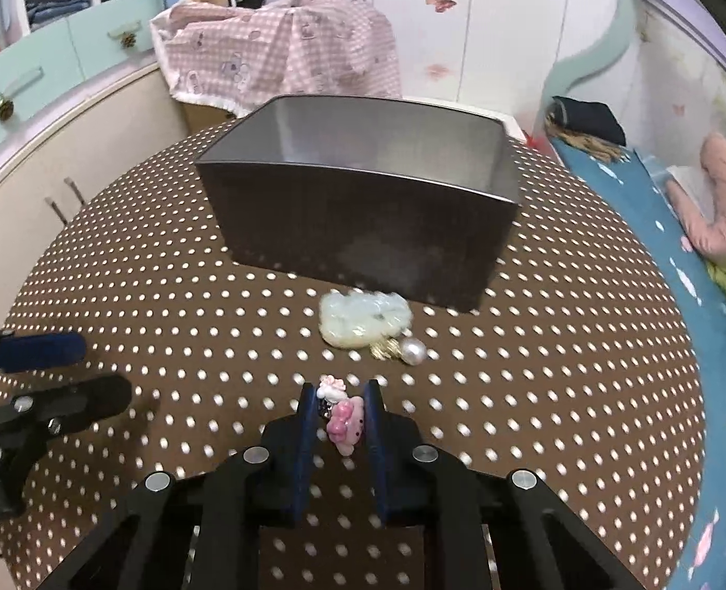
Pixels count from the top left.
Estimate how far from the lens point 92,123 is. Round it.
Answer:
Approximately 20 inches.
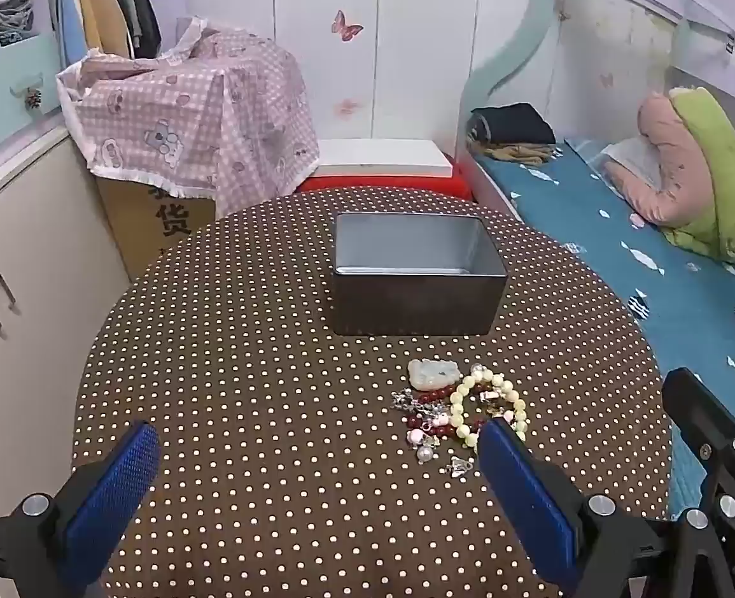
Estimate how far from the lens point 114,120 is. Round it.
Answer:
Approximately 30 inches.
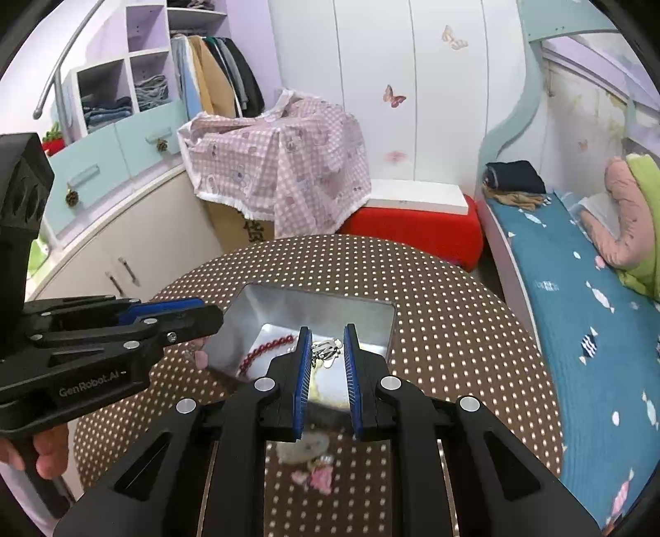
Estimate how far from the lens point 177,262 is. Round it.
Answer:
Approximately 35 inches.
